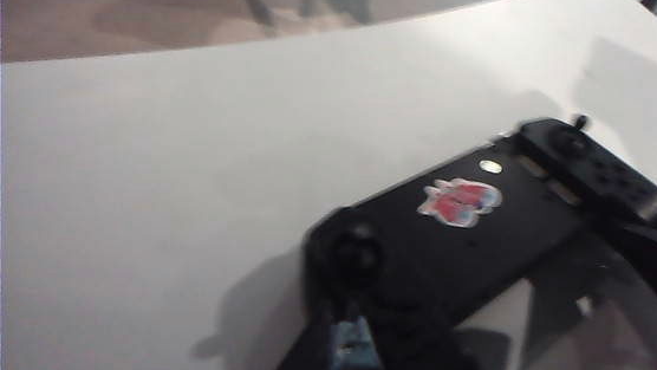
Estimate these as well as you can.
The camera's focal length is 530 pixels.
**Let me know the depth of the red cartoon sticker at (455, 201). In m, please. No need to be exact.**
0.32 m

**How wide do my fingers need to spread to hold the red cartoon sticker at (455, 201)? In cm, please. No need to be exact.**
4 cm

